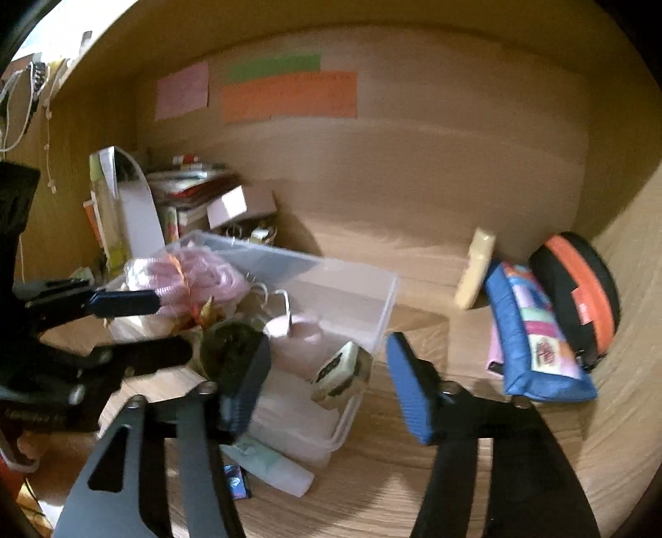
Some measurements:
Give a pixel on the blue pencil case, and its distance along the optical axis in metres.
(534, 335), 0.162 m
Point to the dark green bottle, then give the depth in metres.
I don't see the dark green bottle anywhere in the frame.
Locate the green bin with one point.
There isn't a green bin in this view.
